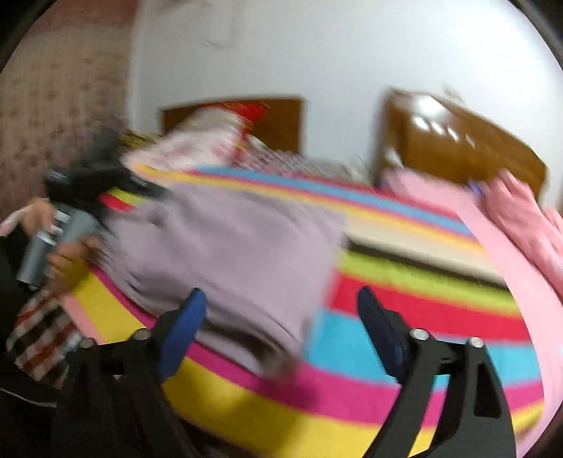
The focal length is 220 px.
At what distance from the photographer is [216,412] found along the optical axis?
0.384 ft

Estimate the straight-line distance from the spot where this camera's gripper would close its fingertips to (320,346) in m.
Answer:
0.087

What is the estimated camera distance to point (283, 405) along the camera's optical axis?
128 mm

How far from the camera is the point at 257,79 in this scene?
1.431 meters

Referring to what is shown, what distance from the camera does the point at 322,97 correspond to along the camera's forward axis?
54.59 inches

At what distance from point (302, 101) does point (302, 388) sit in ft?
5.640

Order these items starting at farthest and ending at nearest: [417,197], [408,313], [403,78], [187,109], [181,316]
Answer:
[187,109]
[403,78]
[417,197]
[408,313]
[181,316]

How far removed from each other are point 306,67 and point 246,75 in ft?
1.641

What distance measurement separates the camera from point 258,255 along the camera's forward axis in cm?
21.7

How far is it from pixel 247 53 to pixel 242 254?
6.139ft

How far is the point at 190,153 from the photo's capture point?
123.6 centimetres

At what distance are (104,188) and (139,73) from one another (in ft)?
8.723

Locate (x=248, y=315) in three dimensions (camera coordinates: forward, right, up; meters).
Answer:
(0.158, -0.026, -0.063)

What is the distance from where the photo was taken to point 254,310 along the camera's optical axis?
0.163 metres

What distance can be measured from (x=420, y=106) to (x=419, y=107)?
1.7 cm

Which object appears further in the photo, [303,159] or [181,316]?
[303,159]

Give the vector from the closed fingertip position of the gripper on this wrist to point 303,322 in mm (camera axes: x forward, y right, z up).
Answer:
(47, 17, -41)

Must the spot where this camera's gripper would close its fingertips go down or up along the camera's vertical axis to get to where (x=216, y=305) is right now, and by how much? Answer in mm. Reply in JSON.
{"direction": "down", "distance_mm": 22}

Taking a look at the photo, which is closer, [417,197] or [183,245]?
[183,245]

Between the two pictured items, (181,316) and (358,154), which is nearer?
(181,316)

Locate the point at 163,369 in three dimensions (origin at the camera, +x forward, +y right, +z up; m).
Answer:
(0.062, -0.046, -0.052)

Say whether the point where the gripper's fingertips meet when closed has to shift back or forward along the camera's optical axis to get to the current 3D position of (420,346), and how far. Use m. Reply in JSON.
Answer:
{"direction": "back", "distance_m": 0.068}

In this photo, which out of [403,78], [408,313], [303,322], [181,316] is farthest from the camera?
[403,78]

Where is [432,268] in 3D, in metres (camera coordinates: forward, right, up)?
(0.275, 0.230, -0.055)

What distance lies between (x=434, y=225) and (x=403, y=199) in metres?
0.146

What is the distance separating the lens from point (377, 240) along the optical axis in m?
0.337

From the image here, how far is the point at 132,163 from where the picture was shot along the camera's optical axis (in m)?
1.140
